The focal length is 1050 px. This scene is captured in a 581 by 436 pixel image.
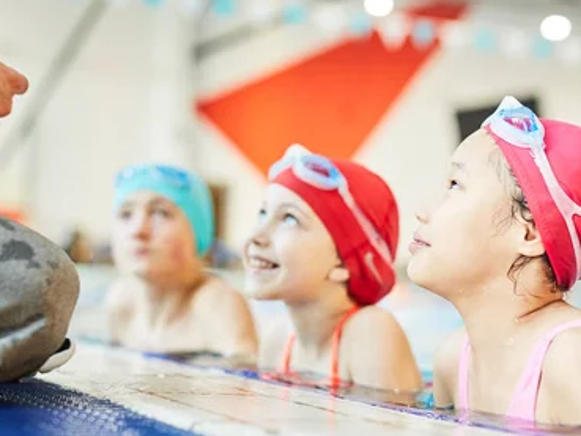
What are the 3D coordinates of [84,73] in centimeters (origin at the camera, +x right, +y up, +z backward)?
(-310, 218, -1577)

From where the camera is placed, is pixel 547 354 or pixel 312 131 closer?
pixel 547 354

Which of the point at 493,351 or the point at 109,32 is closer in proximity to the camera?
the point at 493,351

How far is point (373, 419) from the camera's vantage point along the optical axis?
1680 mm

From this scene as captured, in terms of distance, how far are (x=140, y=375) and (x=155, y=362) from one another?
0.66 meters

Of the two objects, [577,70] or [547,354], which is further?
[577,70]

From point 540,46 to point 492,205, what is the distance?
996 centimetres

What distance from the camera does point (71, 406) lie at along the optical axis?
178 cm

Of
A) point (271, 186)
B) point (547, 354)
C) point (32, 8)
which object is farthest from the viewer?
point (32, 8)

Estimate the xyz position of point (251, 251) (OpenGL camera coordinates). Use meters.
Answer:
(-0.13, -0.11, -3.37)

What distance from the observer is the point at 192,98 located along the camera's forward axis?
52.5ft

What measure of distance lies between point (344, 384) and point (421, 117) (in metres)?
13.9

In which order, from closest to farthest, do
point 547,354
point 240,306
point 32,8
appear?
point 547,354
point 240,306
point 32,8

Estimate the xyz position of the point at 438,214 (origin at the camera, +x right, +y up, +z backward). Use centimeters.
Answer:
(33, 1, -231)

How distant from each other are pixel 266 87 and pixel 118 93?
2.26 m

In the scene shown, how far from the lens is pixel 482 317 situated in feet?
7.61

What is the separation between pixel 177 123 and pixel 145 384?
13822mm

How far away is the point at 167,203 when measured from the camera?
4.39 meters

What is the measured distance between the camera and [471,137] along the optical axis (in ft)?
7.81

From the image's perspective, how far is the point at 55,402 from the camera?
72.3 inches

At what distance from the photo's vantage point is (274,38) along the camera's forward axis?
16117 millimetres

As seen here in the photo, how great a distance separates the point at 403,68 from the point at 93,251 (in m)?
5.78

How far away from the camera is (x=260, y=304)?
29.4 ft
